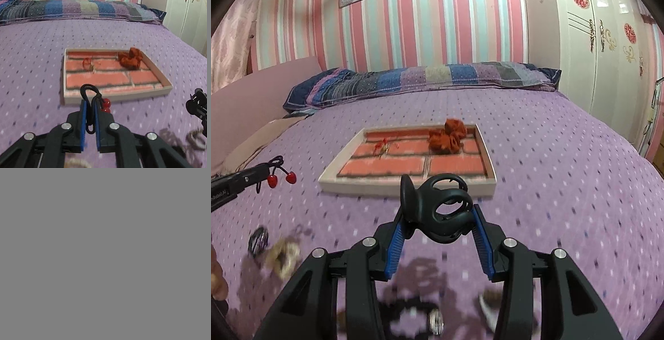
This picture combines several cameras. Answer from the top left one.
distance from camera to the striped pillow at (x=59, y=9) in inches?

34.1 in

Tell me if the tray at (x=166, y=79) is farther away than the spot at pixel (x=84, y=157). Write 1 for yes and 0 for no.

1

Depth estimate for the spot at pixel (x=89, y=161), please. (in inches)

7.8 in

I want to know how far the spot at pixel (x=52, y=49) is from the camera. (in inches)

19.1 in

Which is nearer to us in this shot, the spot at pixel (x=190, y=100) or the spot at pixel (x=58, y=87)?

the spot at pixel (x=190, y=100)

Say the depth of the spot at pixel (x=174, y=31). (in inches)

52.1 in

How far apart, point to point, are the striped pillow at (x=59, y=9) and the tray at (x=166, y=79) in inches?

39.1 in

